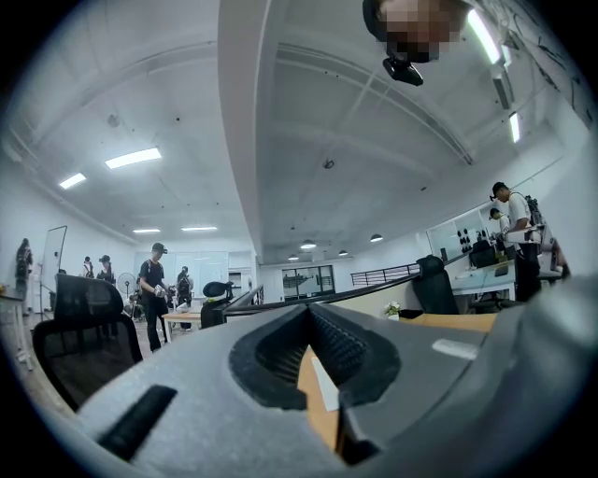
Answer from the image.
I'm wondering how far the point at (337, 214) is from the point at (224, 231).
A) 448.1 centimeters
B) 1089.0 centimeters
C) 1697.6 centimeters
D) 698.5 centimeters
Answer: A
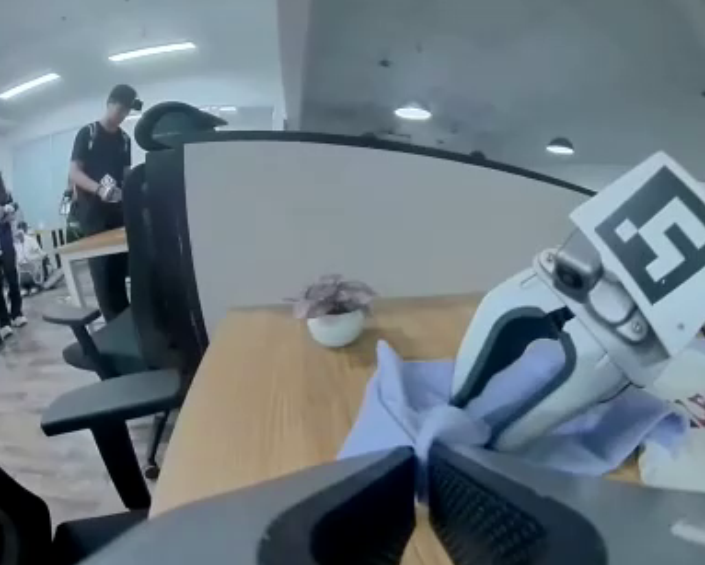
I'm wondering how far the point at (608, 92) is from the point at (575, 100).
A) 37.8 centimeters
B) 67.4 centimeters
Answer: B
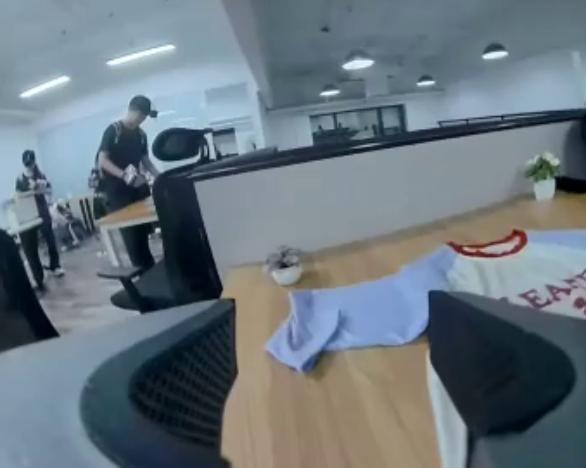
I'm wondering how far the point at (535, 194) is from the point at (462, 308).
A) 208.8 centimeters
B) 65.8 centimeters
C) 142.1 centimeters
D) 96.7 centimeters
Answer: D
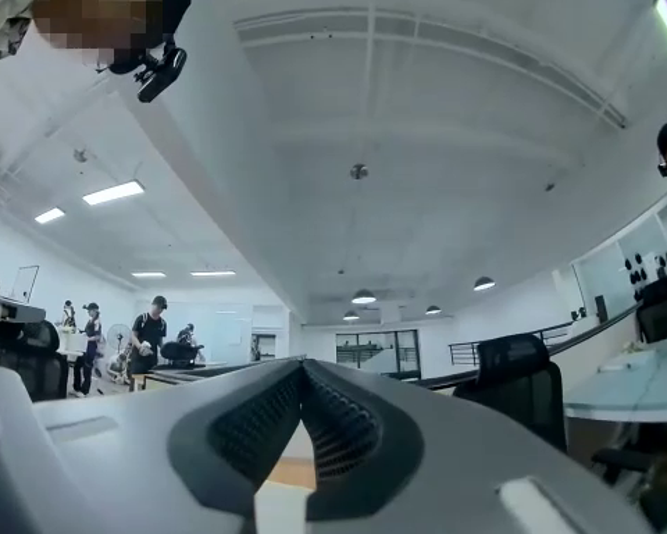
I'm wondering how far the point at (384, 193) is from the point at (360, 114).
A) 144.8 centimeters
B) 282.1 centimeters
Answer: A
